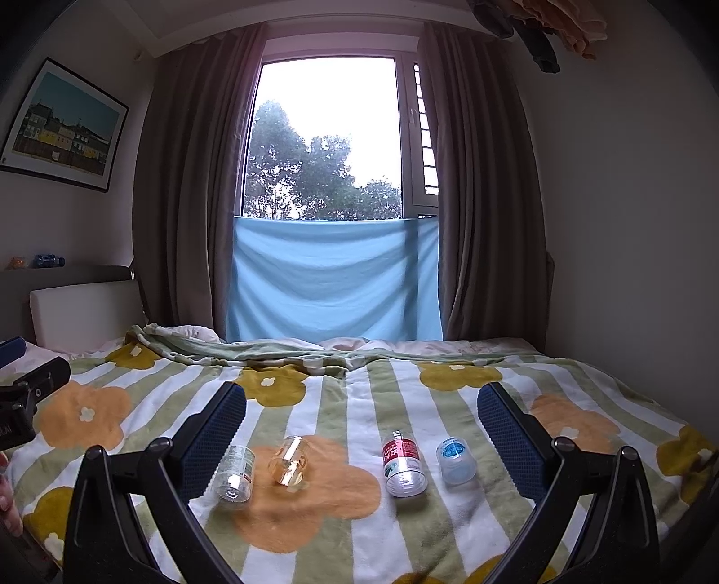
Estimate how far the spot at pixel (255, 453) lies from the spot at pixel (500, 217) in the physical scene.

1.332 m.

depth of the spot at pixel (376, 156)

1.318 m.

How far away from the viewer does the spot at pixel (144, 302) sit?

1.082 m.

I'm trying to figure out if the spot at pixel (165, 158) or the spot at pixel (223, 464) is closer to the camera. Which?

The spot at pixel (223, 464).

